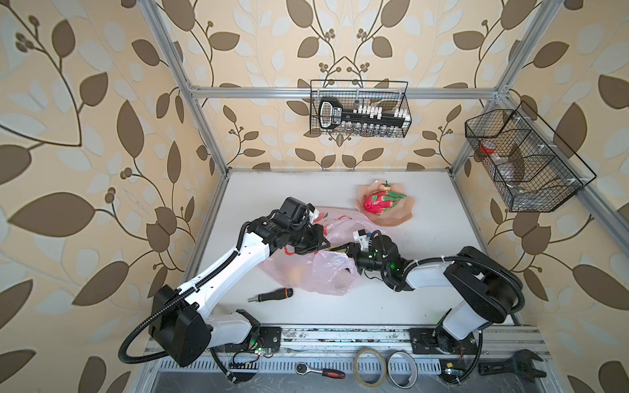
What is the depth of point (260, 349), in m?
0.731
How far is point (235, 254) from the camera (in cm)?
49.3
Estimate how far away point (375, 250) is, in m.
0.694
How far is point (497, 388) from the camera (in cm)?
67.8
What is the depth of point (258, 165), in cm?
124.7
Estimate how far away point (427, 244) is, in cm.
96.8
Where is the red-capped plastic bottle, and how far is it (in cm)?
(509, 159), 84.0 cm
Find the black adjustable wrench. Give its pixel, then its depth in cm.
(520, 364), 70.7 cm
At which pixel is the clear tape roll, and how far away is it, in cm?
(383, 359), 68.4 cm
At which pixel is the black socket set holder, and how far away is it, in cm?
(333, 114), 85.6 cm
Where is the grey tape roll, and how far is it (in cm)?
(413, 364), 71.5 cm
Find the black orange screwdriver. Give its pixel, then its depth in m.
(285, 292), 0.819 m
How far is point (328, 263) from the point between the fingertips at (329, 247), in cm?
6.5
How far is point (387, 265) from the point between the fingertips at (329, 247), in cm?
18.1
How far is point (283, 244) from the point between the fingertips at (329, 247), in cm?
21.3
